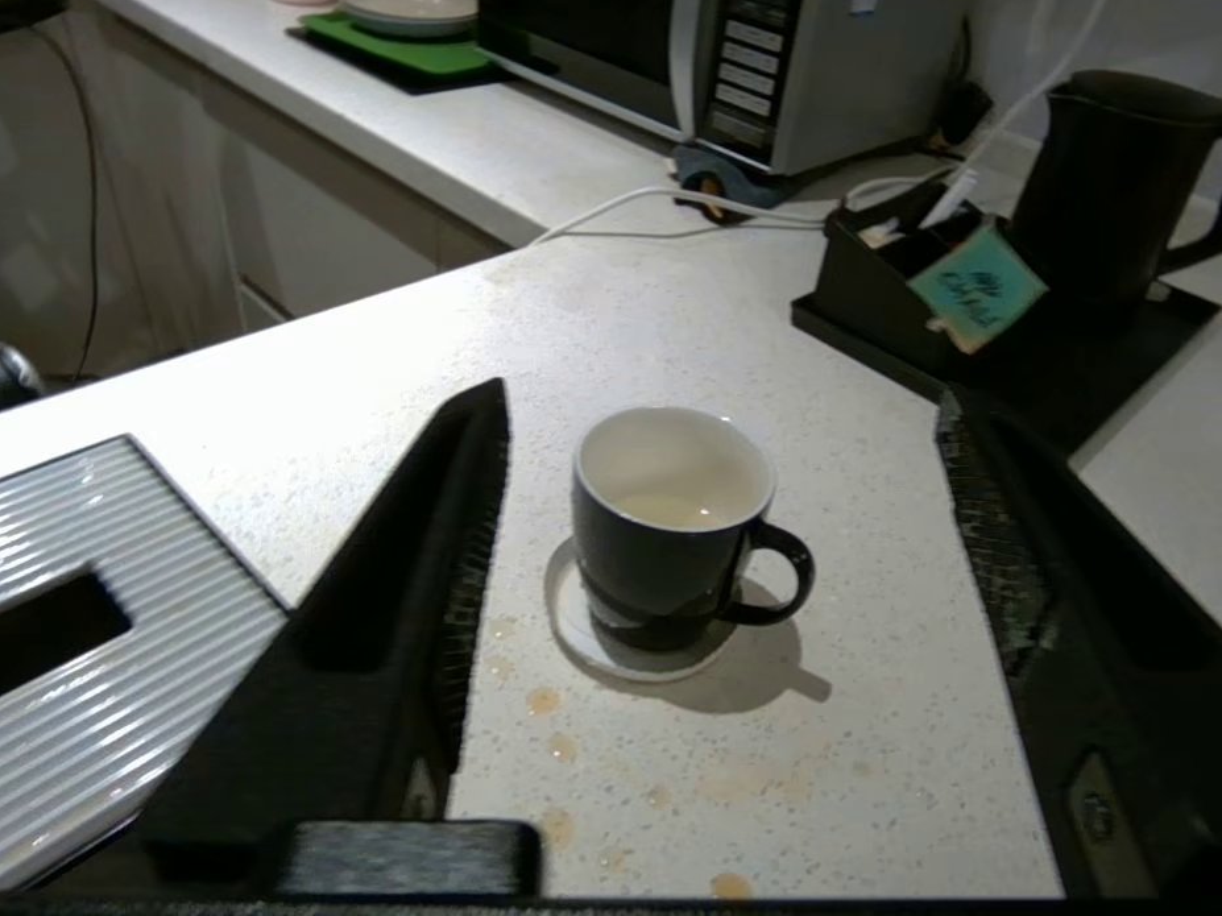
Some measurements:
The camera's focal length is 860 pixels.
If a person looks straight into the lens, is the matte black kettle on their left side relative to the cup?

yes

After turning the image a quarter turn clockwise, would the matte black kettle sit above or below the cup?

below

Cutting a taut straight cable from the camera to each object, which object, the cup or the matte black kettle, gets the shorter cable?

the cup

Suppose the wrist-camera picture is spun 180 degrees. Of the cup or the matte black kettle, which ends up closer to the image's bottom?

the matte black kettle

